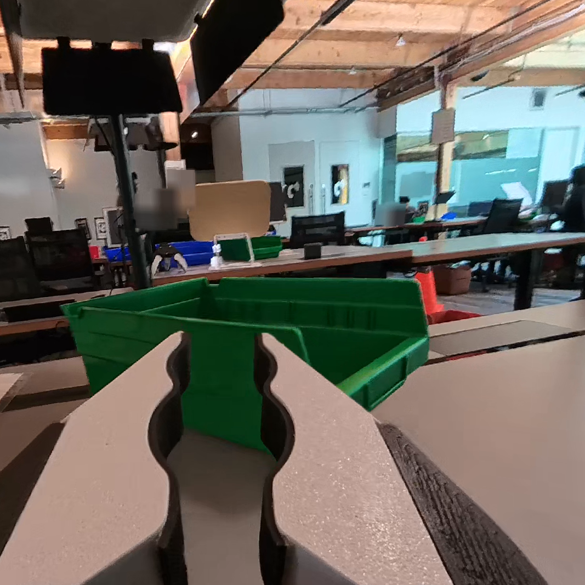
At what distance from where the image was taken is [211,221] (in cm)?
193.1

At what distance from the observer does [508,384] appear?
1.539ft

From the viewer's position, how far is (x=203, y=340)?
31.6cm

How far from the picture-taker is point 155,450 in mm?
82

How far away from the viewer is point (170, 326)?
0.333 m

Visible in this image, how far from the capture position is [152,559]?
2.36 inches

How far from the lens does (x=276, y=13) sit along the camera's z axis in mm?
440

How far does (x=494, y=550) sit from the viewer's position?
68mm

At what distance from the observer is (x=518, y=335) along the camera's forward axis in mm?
762
